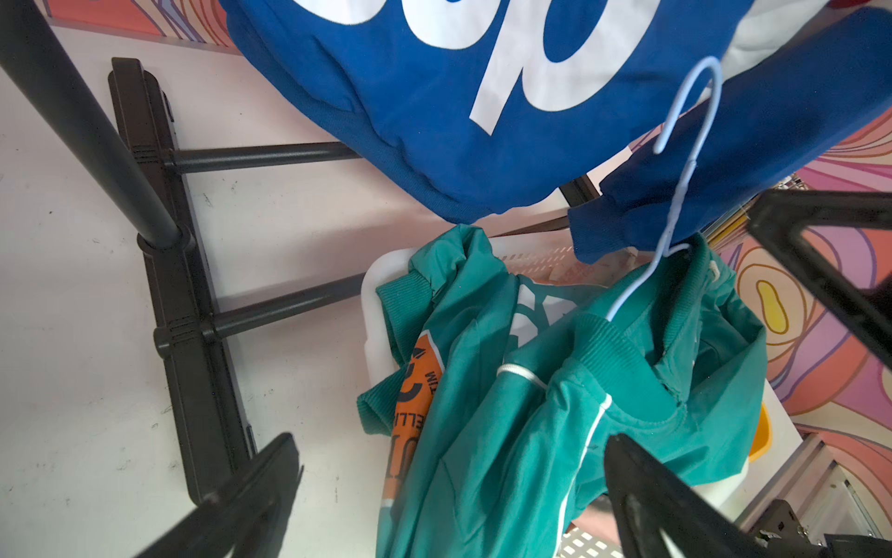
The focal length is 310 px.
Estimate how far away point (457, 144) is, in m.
0.241
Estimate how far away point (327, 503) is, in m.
0.252
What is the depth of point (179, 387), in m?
0.221
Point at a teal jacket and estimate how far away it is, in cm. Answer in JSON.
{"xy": [555, 378], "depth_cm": 14.5}
